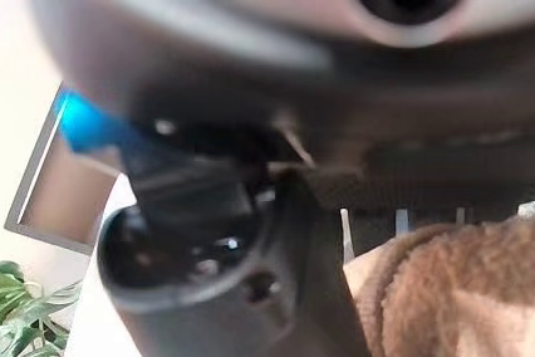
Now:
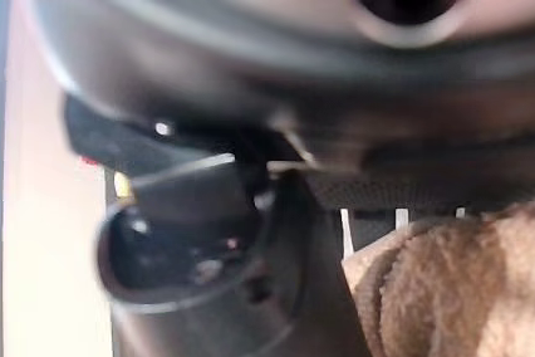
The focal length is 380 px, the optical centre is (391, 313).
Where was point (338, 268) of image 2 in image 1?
on the gripper
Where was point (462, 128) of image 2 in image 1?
on the gripper
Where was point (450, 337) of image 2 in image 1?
moved
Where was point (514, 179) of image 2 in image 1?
on the gripper
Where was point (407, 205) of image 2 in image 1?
on the gripper
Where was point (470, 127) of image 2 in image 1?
on the gripper
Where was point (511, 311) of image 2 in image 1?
moved
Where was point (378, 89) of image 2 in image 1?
on the gripper
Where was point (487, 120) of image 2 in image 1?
on the gripper
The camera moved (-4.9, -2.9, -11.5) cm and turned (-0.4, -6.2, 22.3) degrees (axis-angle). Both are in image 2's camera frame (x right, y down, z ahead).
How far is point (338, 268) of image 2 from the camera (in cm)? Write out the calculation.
Match in image 1: it moves with the camera, so can't triangulate
Depth by eye ≈ 6.1 cm
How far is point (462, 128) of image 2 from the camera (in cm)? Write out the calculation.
Match in image 1: it moves with the camera, so can't triangulate
Depth by eye ≈ 4.9 cm
